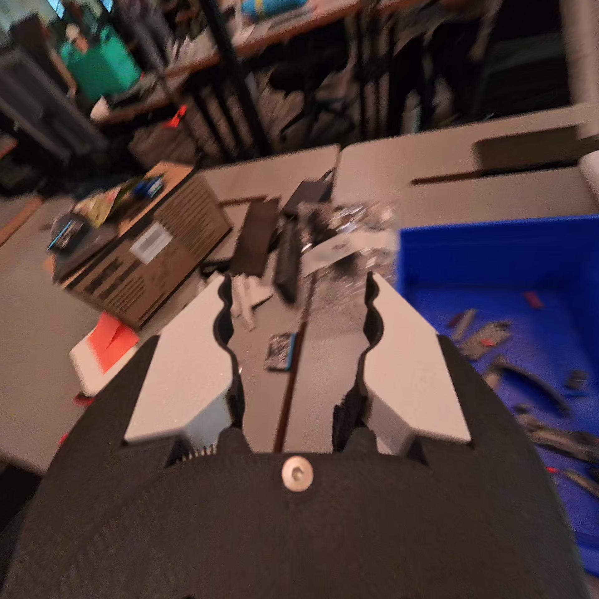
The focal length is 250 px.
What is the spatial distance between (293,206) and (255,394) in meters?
0.357

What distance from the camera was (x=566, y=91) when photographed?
98.5cm

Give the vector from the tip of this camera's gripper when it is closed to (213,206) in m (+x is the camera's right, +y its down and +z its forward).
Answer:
(-0.174, -0.174, 0.358)

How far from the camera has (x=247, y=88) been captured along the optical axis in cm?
65.0

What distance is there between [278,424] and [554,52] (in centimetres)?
155.3

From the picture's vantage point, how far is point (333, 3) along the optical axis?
3.983 ft

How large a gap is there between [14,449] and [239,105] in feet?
2.909

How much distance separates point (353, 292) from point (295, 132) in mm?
2353

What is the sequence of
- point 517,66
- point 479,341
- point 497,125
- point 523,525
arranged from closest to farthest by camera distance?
point 523,525 < point 479,341 < point 497,125 < point 517,66

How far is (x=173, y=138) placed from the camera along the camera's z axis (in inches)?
119.64

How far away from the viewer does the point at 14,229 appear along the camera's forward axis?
95.4 centimetres

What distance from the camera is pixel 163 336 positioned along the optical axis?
0.088 metres

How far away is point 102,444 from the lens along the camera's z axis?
0.058 m

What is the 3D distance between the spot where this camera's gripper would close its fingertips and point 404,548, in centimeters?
12.5

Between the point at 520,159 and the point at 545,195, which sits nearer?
the point at 545,195

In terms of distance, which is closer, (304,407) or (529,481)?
(529,481)

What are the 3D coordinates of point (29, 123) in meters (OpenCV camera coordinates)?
(-0.967, -0.632, 0.901)

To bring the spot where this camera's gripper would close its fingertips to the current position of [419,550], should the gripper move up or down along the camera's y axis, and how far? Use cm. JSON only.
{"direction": "down", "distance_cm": 5.6}

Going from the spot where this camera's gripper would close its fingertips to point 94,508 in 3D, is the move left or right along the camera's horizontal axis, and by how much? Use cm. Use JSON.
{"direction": "left", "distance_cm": 3.9}

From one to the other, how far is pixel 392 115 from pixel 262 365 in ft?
6.560

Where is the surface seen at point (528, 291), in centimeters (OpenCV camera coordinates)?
(29.9, -1.0, 32.8)

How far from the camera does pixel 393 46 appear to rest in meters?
1.466

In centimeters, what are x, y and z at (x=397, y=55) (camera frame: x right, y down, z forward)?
(58.5, -145.7, 149.8)

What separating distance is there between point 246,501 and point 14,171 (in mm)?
4904

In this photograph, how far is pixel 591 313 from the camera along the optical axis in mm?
270

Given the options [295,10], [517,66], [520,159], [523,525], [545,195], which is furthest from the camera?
[295,10]

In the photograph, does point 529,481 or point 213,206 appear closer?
point 529,481
